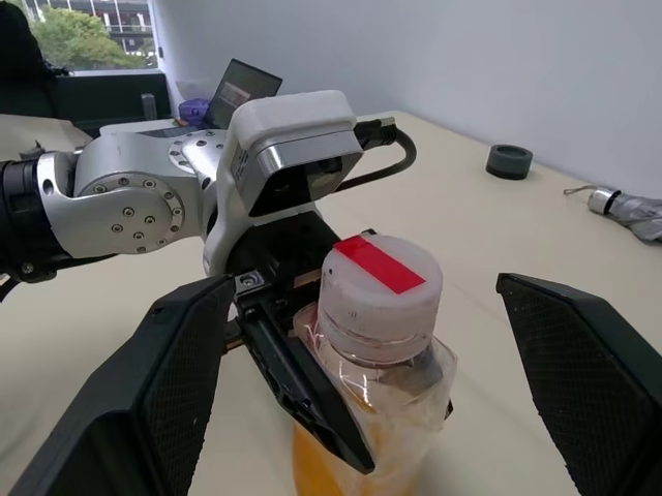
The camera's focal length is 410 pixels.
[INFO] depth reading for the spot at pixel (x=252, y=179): 150 millimetres
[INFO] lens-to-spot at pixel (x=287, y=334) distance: 160 millimetres
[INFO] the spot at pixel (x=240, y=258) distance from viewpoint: 196 millimetres
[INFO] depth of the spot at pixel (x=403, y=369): 141 millimetres
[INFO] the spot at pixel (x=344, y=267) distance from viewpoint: 142 millimetres
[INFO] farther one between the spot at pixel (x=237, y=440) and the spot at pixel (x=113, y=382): the spot at pixel (x=237, y=440)
